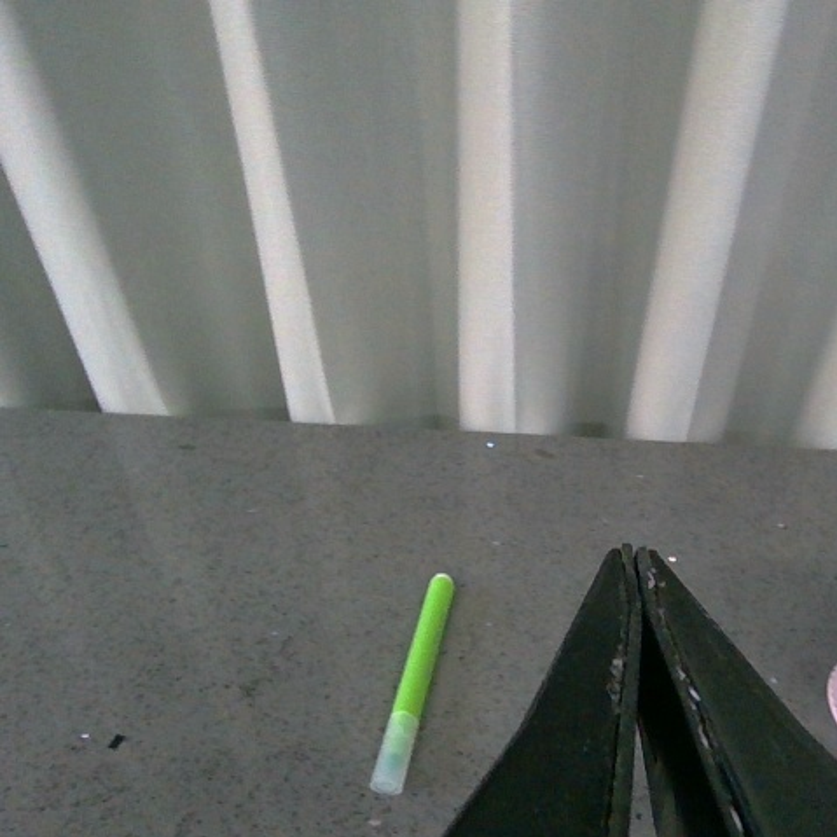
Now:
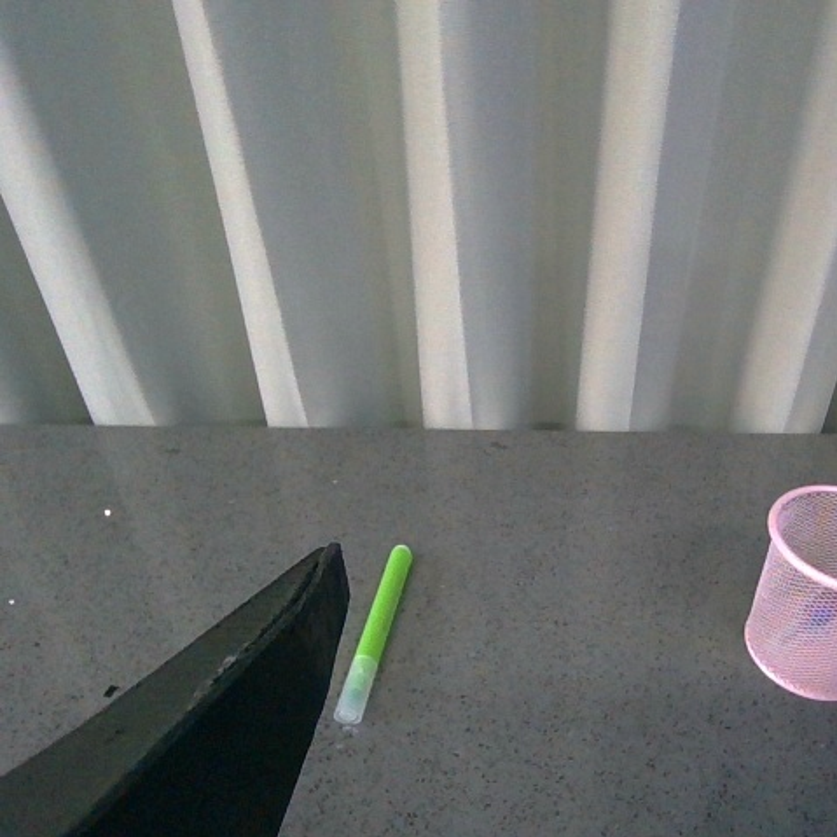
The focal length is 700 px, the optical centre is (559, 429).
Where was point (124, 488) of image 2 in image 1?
[134, 489]
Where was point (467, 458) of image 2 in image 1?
[509, 468]
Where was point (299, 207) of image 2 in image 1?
[335, 183]
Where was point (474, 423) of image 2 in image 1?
[516, 426]
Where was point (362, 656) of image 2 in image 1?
[402, 712]
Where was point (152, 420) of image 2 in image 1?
[165, 409]
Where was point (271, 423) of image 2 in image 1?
[295, 418]
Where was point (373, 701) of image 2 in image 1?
[413, 766]
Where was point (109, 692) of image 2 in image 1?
[114, 744]
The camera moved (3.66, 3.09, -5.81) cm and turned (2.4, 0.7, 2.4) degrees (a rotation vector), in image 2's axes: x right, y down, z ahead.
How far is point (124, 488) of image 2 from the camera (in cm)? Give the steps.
Match in image 1: (134, 489)
Lens distortion: small
Corrected for the turn = (134, 489) rotated by (-2.4, -0.7, -2.4) degrees = (124, 537)
Disparity in y = 537 − 488 = 49 px
Pixels from centre = 537 − 429 = 108 px
Depth = (focal length × move down − pixels from centre × move ahead) ÷ disparity = (700 × 3.09 − 108 × (-5.81)) ÷ 49 = (2163 − (-627.48)) ÷ 49 = 2790.48 ÷ 49 = 56.9 cm
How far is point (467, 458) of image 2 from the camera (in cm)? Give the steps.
Match in image 1: (509, 468)
Lens distortion: small
Corrected for the turn = (509, 468) rotated by (-2.4, -0.7, -2.4) degrees = (503, 500)
Disparity in y = 500 − 458 = 42 px
Pixels from centre = 500 − 429 = 71 px
Depth = (focal length × move down − pixels from centre × move ahead) ÷ disparity = (700 × 3.09 − 71 × (-5.81)) ÷ 42 = (2163 − (-412.51)) ÷ 42 = 2575.51 ÷ 42 = 61.3 cm
